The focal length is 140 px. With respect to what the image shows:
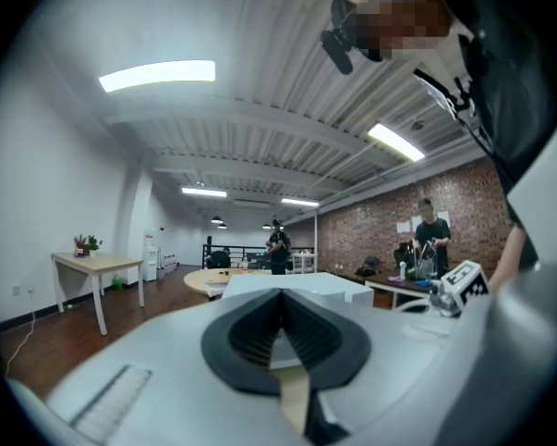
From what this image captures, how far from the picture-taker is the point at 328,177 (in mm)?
3566

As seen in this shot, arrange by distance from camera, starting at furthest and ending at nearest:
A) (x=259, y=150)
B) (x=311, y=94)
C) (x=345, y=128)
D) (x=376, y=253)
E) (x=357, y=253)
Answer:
1. (x=357, y=253)
2. (x=376, y=253)
3. (x=259, y=150)
4. (x=345, y=128)
5. (x=311, y=94)

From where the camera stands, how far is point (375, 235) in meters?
3.034

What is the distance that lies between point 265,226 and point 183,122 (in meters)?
4.490

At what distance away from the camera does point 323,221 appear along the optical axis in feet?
16.970

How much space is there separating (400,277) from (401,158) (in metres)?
2.696

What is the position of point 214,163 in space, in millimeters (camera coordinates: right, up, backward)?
(-1395, 1305, -2762)

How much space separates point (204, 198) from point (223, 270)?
12.339 feet

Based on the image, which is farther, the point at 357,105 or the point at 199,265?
the point at 199,265

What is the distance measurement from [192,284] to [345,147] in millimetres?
2663

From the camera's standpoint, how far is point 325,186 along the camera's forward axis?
3534 millimetres

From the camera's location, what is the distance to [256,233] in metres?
5.467

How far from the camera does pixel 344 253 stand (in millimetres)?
3993

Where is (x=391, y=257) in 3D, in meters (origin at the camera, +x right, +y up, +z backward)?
(2.500, -0.777, -2.568)

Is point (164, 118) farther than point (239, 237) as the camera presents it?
No

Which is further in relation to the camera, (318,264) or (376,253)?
(318,264)

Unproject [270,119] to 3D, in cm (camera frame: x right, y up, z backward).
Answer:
(-10.6, 131.9, -154.4)

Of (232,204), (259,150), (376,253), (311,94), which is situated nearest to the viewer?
(311,94)

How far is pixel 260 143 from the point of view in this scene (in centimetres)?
238.4

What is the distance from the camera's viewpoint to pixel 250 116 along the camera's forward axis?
4.818 feet

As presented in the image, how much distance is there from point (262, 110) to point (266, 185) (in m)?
2.788

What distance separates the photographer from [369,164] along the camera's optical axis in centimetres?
275.4

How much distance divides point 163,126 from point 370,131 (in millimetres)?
3050
